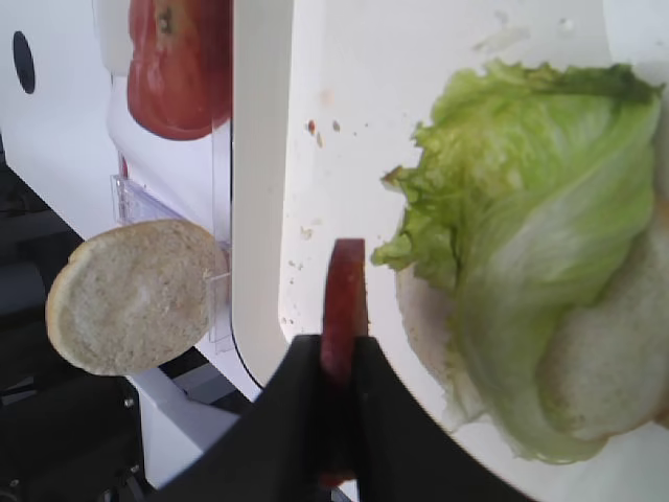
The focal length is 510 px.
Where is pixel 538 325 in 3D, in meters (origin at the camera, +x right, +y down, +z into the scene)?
(0.053, 0.024, 0.134)

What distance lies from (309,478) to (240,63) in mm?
169

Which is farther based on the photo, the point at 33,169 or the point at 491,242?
the point at 33,169

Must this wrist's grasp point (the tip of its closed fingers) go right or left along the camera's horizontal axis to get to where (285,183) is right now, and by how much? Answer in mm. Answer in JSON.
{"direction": "left", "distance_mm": 25}

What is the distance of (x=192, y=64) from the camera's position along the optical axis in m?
0.21

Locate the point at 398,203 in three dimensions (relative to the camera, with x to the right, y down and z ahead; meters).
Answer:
(0.024, -0.012, 0.197)

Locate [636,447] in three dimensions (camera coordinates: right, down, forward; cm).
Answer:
(8.9, 6.3, 15.3)

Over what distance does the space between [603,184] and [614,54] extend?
40 millimetres

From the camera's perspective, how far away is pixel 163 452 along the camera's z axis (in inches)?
16.08

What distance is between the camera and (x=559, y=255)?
121mm

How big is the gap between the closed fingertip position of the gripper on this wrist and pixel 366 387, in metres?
0.03

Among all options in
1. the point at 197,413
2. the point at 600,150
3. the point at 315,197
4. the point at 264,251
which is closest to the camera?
the point at 600,150

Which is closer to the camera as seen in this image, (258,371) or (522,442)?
(522,442)

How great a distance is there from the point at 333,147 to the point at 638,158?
0.401ft

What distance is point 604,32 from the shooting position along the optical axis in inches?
5.24

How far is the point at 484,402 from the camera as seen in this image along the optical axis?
5.90 inches

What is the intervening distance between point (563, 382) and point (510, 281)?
0.04 meters

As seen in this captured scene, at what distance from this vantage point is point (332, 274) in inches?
4.35

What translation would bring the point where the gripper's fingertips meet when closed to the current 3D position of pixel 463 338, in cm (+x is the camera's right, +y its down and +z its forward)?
(3.5, -0.5, 2.2)

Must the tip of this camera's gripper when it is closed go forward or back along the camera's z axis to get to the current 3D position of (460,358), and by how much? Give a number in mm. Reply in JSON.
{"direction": "forward", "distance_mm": 31}

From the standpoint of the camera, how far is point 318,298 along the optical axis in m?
0.25

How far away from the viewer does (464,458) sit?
0.07 m

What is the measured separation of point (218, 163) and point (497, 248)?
19.3 cm

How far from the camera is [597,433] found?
0.15 metres

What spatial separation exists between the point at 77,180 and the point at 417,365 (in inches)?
14.92

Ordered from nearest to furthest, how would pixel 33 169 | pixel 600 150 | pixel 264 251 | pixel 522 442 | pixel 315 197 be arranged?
pixel 600 150
pixel 522 442
pixel 315 197
pixel 264 251
pixel 33 169
